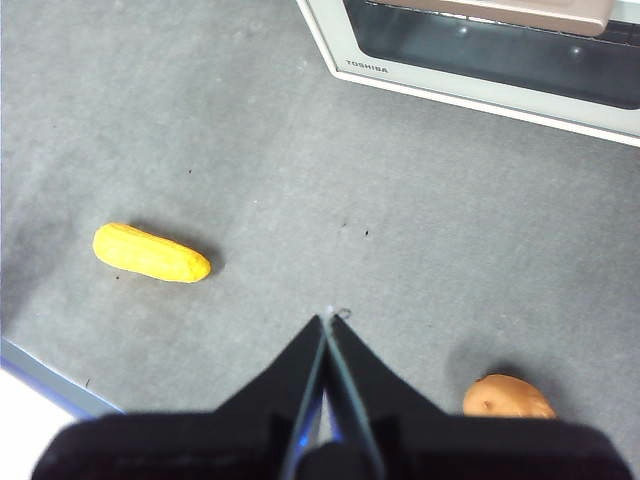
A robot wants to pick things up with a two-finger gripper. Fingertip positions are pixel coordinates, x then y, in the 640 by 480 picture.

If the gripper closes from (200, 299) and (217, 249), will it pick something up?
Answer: No

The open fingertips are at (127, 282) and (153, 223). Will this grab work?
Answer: Yes

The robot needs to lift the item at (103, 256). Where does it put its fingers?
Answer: [[150, 286], [169, 230]]

